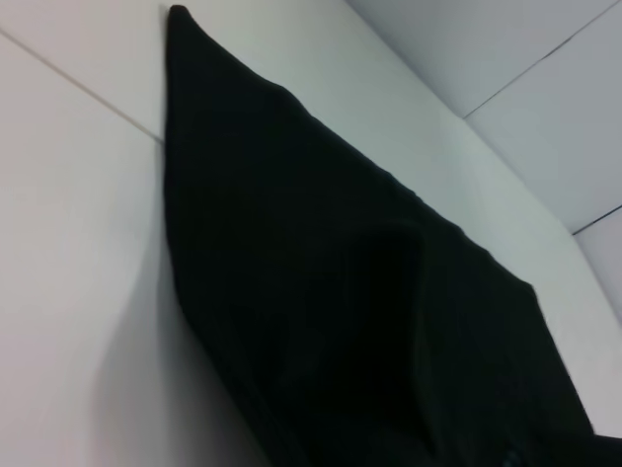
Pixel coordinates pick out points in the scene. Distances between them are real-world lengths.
[request] Straight-line distance, pixel (280, 337) to pixel (299, 133)? Round it. Tell me briefly.
[reply] Between pixel (280, 337) and pixel (299, 133), the distance is 20 cm.
[request] For this image, is pixel (280, 337) less than 40 cm away from the camera?
[reply] Yes.
[request] How far into the scene is pixel (575, 335), counting from the camera? Round it. Answer in a sentence.
[reply] The estimated depth of pixel (575, 335) from the camera is 77 cm.
[request] Estimate the camera's range to pixel (299, 133). Round it. Answer in a sentence.
[reply] Relative to the camera, pixel (299, 133) sits at a depth of 44 cm.
[request] Compared with pixel (152, 64), is pixel (30, 233) farther from the camera?
[reply] No.
